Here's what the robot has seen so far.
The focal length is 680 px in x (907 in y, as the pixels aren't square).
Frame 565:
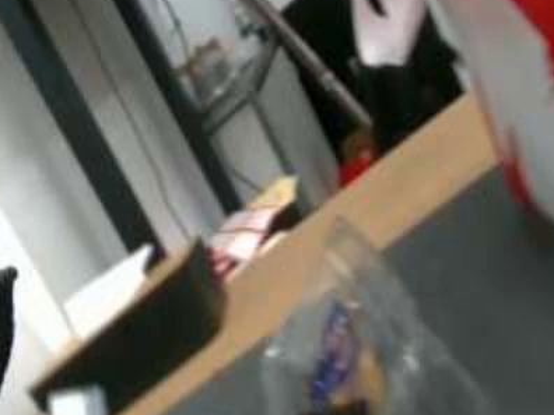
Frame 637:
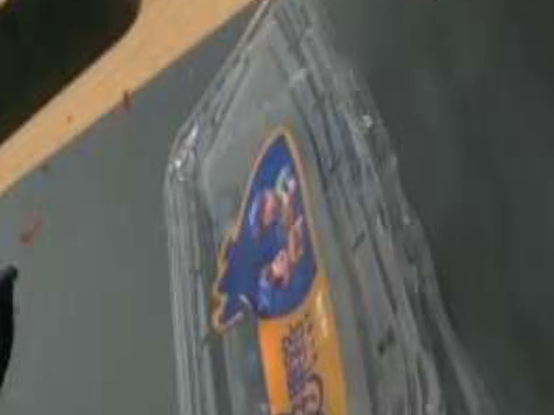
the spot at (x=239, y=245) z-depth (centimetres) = 29.5
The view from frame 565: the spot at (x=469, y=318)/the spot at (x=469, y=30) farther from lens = spot at (x=469, y=318)
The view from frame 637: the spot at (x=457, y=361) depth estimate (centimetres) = 24.1
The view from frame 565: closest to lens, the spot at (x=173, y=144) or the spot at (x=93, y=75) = spot at (x=93, y=75)
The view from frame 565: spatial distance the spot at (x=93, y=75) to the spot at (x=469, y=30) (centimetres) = 102.0
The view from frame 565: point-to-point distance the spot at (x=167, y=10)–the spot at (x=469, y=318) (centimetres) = 228.4
